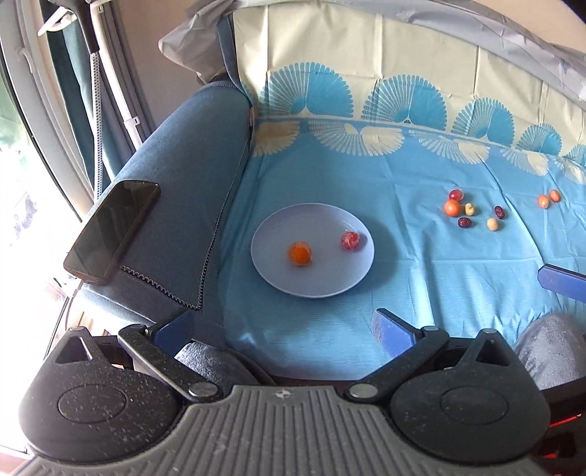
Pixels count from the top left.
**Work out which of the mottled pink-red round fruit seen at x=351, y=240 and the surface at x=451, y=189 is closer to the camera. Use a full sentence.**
Between the mottled pink-red round fruit seen at x=351, y=240 and the surface at x=451, y=189, the lens is nearest to the mottled pink-red round fruit seen at x=351, y=240.

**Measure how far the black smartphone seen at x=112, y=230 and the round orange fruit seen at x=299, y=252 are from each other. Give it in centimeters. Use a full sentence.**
Measured point to point, the black smartphone seen at x=112, y=230 and the round orange fruit seen at x=299, y=252 are 27.1 cm apart.

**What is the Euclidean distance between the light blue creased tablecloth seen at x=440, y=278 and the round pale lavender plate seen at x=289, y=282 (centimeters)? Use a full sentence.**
The round pale lavender plate seen at x=289, y=282 lies at a distance from the light blue creased tablecloth seen at x=440, y=278 of about 25.2 cm.

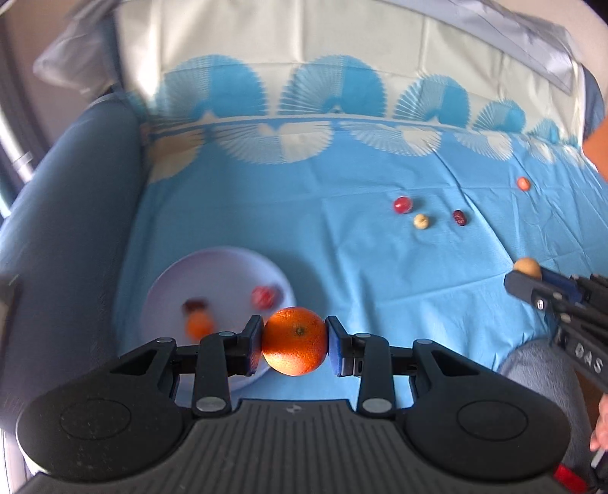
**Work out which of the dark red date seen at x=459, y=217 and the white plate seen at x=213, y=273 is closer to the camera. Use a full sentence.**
Between the dark red date seen at x=459, y=217 and the white plate seen at x=213, y=273, the lens is nearest to the white plate.

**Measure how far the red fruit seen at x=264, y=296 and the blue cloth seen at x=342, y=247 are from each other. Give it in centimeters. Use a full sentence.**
Measured point to point, the red fruit seen at x=264, y=296 and the blue cloth seen at x=342, y=247 are 15.2 cm apart.

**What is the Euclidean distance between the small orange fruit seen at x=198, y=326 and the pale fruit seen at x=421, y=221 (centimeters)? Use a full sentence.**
The pale fruit seen at x=421, y=221 lies at a distance from the small orange fruit seen at x=198, y=326 of about 38.0 cm.

